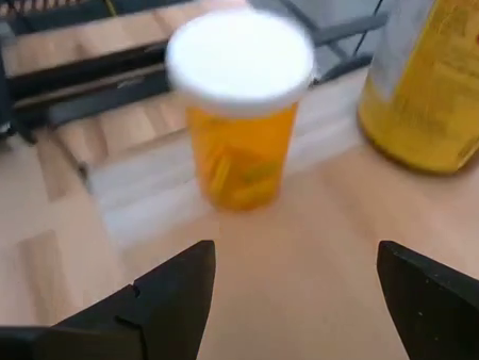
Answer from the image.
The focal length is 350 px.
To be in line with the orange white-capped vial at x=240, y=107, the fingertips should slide 1.8 cm left.
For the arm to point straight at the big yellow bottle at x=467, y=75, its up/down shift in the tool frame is 5.2 cm up.
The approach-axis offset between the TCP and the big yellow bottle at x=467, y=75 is 3.1 cm.
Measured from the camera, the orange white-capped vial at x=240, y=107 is 9.6 cm away.
